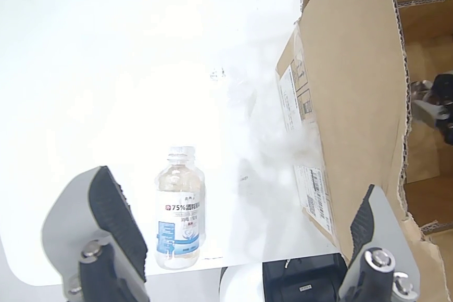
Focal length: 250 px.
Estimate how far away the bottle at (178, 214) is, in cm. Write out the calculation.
True size ~ 17.8 cm
Opposite edges: (178, 147), (178, 268)
Size in pixels = 268 - 147 = 121 px
Distance from the camera = focal length * true size / size in pixels = 250 * 17.8 / 121 = 36.8 cm
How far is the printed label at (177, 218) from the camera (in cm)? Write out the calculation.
True size ~ 8.9 cm
Opposite edges: (177, 254), (178, 192)
Size in pixels = sqrt((178 - 177)**2 + (254 - 192)**2) = 62 px
Distance from the camera = focal length * true size / size in pixels = 250 * 8.9 / 62 = 35.9 cm
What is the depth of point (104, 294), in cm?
7.1
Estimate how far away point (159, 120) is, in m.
0.388
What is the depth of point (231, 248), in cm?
42.3
